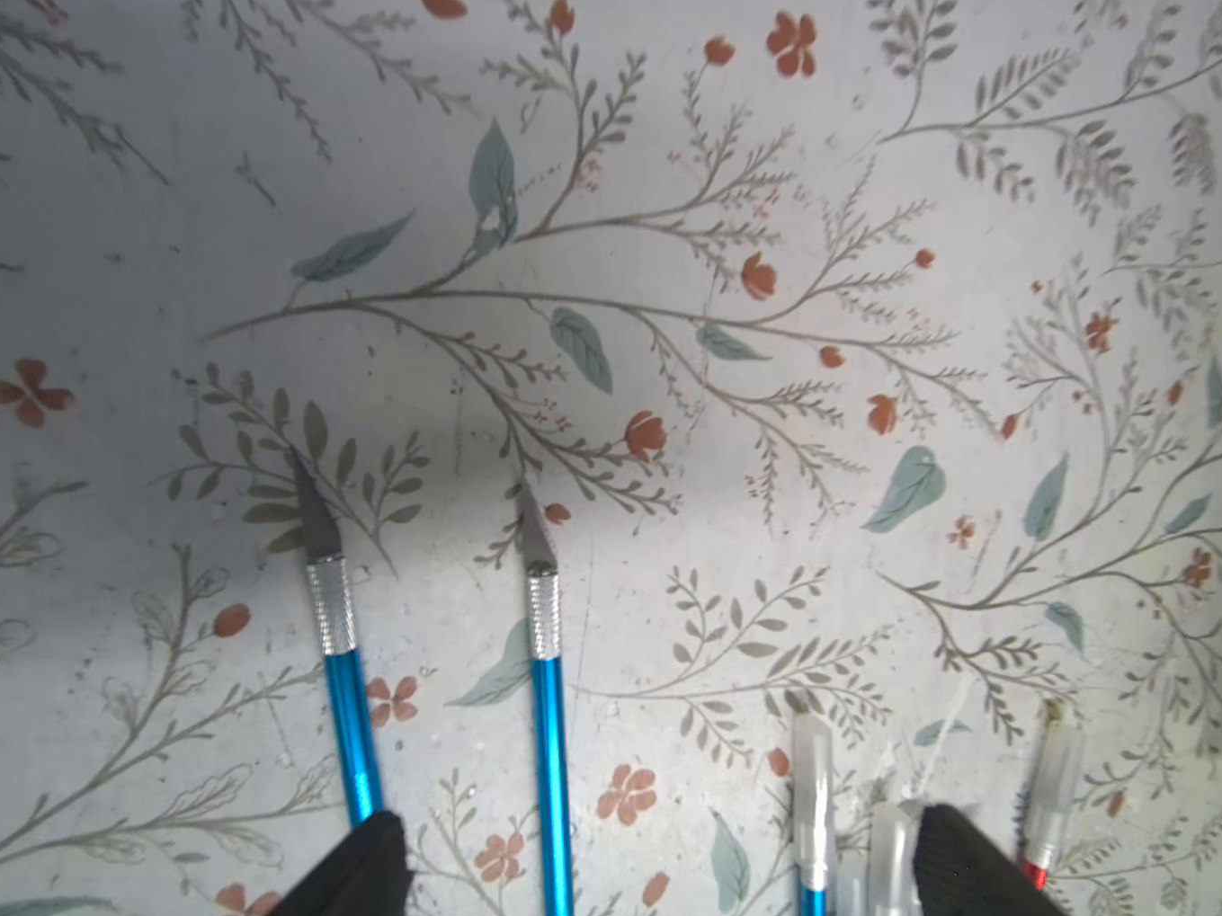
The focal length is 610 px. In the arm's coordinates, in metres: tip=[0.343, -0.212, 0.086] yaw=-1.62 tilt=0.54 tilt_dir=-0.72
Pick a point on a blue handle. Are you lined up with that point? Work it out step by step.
Blue handle: pixel (348, 699)
Where the gripper would land: (568, 691)
Gap right in the image: about -0.050 m
Gap up in the image: about 0.006 m
Image right, in the arm's axes = (cos(yaw), sin(yaw)) = (cos(-1.62), sin(-1.62)) = (-0.049, -0.999)
Image up, in the arm's axes = (-sin(yaw), cos(yaw)) = (0.999, -0.049)
Move = gap right * image right + gap up * image up = -0.050 * (-0.049, -0.999) + 0.006 * (0.999, -0.049) = (0.008, 0.050) m
Goal = tip + move = (0.343, -0.212) + (0.008, 0.050) = (0.351, -0.162) m
Distance to move = sqrt(0.008^2 + 0.050^2) = 0.051 m
Lined up (within 0.02 m)? 0.051 >= 0.02, so no
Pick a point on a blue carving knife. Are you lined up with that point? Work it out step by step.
Blue carving knife: pixel (325, 560)
Where the gripper would land: (568, 691)
Gap right in the image: about -0.054 m
Gap up in the image: about 0.035 m
Image right, in the arm's axes = (cos(yaw), sin(yaw)) = (cos(-1.62), sin(-1.62)) = (-0.049, -0.999)
Image up, in the arm's axes = (-sin(yaw), cos(yaw)) = (0.999, -0.049)
Move = gap right * image right + gap up * image up = -0.054 * (-0.049, -0.999) + 0.035 * (0.999, -0.049) = (0.038, 0.052) m
Goal = tip + move = (0.343, -0.212) + (0.038, 0.052) = (0.381, -0.160) m
Distance to move = sqrt(0.038^2 + 0.052^2) = 0.064 m
Lined up (within 0.02 m)? 0.064 >= 0.02, so no
